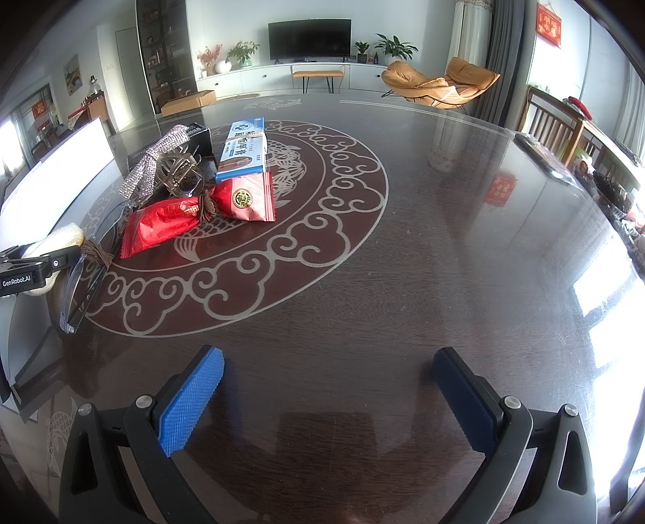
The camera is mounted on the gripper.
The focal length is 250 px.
Looking through the camera, pixel (x=211, y=259) is about 145 mm away.
The scene depth at the table located at (x=464, y=242) is 154 mm.
The segment joining pixel (x=377, y=196) and the blue carton located at (x=244, y=149) has a length of 122 mm.
